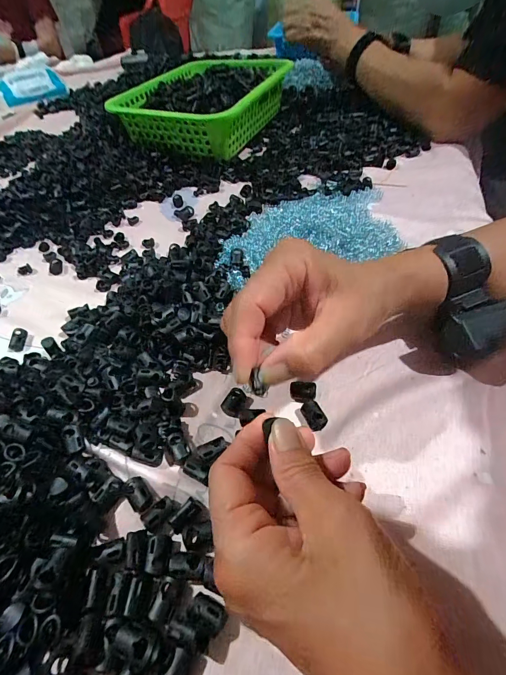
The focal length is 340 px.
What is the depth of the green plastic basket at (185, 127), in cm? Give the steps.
Endpoints: (105, 107), (279, 107)
Actual size ≈ 29.6 cm
Size in the image = 279 − 105 = 174 px
Depth = focal length × actual size / size in the image = 340 × 29.6 / 174 = 57.8 cm
